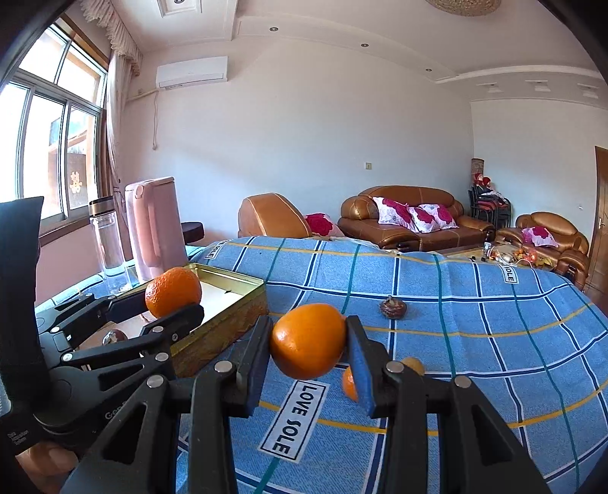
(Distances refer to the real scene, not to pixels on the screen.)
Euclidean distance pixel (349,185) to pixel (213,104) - 1.88 metres
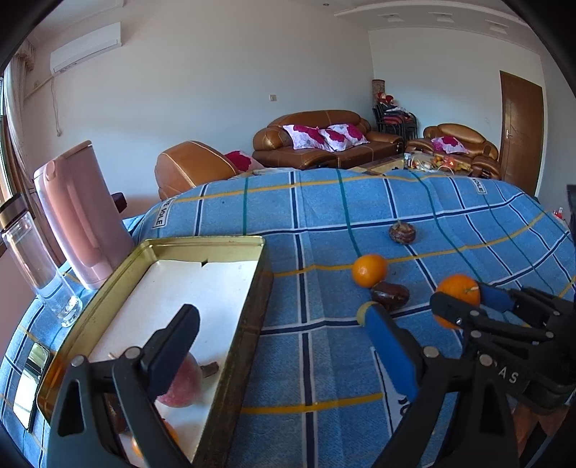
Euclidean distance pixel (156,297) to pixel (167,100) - 2.36 metres
